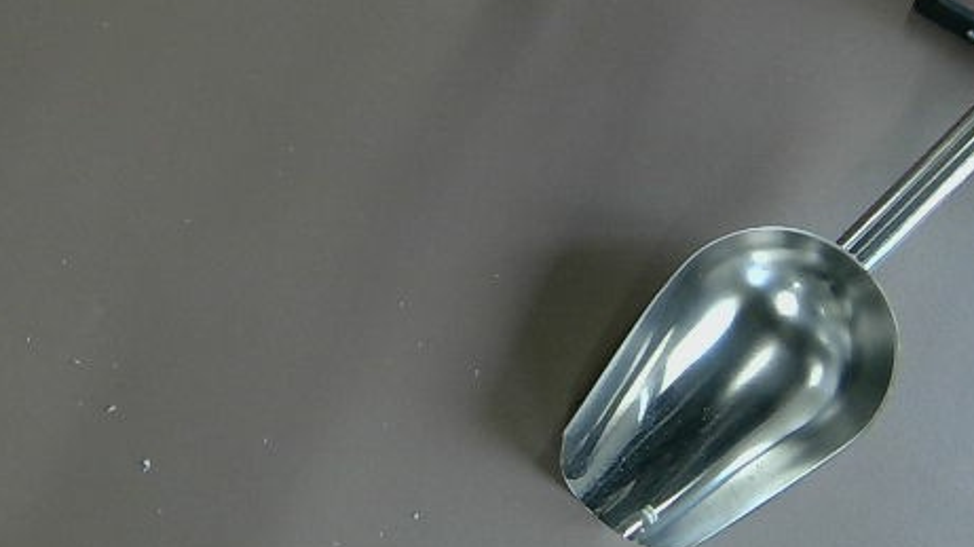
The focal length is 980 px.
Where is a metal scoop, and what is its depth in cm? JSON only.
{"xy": [753, 368], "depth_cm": 40.8}
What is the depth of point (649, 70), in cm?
44.9
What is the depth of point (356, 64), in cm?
43.9
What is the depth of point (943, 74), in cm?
46.0
